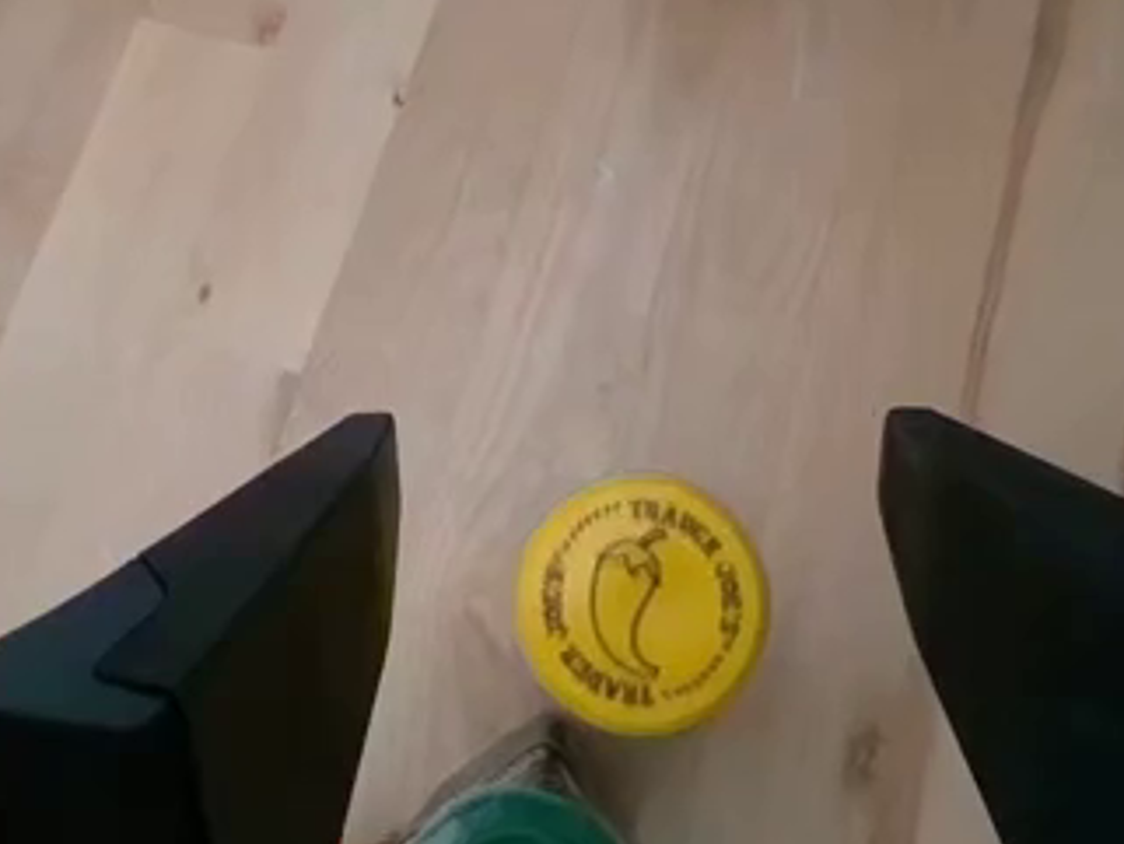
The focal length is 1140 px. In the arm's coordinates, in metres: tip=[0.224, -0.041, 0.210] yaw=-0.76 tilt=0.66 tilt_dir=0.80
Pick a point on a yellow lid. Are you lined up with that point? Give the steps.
Yellow lid: pixel (639, 572)
Spot straight below the gripper: (570, 555)
Error right in the image ≈ 0.013 m
Error up in the image ≈ -0.003 m
Image right, in the arm's axes = (cos(yaw), sin(yaw)) = (cos(-0.76), sin(-0.76)) = (0.725, -0.689)
Image up, in the arm's axes = (-sin(yaw), cos(yaw)) = (0.689, 0.725)
Move = error right × image right + error up × image up = 0.013 × (0.725, -0.689) + (-0.003) × (0.689, 0.725) = (0.007, -0.011) m
Goal = tip + move = (0.224, -0.041) + (0.007, -0.011) = (0.231, -0.052) m
Length of the move = √(0.007² + (-0.011)²) = 0.013 m
Lined up (within 0.02 m)? 0.013 < 0.02, so yes
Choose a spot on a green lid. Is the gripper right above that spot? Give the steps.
Green lid: pixel (516, 842)
Spot straight below the gripper: (570, 555)
Error right in the image ≈ -0.010 m
Error up in the image ≈ -0.050 m
Image right, in the arm's axes = (cos(yaw), sin(yaw)) = (cos(-0.76), sin(-0.76)) = (0.725, -0.689)
Image up, in the arm's axes = (-sin(yaw), cos(yaw)) = (0.689, 0.725)
Move = error right × image right + error up × image up = -0.010 × (0.725, -0.689) + (-0.050) × (0.689, 0.725) = (-0.042, -0.029) m
Goal = tip + move = (0.224, -0.041) + (-0.042, -0.029) = (0.182, -0.070) m
Length of the move = √((-0.042)² + (-0.029)²) = 0.051 m
Lined up (within 0.02 m)? 0.051 ≥ 0.02, so no
